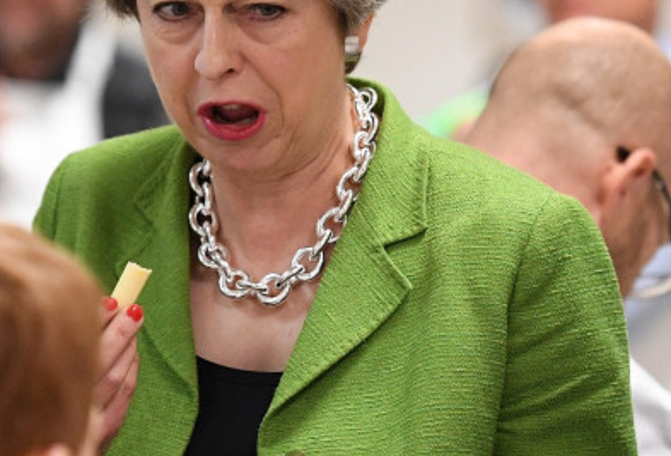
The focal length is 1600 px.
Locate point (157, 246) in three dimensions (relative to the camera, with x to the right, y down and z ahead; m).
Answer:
(-0.23, 0.02, 2.08)

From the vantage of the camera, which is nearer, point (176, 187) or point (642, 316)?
point (176, 187)

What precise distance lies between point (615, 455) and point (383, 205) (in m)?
0.41

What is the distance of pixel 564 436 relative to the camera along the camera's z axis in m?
1.92

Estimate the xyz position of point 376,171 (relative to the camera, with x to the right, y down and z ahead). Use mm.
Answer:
(52, -72, 2045)

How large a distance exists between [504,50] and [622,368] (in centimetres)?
557

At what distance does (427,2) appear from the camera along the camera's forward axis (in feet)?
26.7

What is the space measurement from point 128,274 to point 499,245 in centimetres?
44

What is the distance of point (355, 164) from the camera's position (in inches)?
81.9

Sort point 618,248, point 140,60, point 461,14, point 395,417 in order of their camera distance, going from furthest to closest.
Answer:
point 461,14 → point 140,60 → point 618,248 → point 395,417

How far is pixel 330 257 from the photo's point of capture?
203cm

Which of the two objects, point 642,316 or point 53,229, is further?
point 642,316

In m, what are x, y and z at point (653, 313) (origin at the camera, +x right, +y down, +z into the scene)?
(0.67, 0.18, 3.41)

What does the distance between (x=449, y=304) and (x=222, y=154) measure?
1.12ft

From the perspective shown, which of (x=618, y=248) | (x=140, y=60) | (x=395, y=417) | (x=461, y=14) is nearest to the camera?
(x=395, y=417)

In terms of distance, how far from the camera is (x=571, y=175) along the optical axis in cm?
230

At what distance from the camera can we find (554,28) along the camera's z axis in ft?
8.19

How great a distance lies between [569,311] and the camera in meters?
1.91

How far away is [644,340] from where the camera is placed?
3456 millimetres

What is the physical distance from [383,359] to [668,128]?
69cm

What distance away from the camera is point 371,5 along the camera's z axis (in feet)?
6.58

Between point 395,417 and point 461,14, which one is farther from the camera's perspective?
point 461,14

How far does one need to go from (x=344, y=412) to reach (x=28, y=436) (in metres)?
0.73
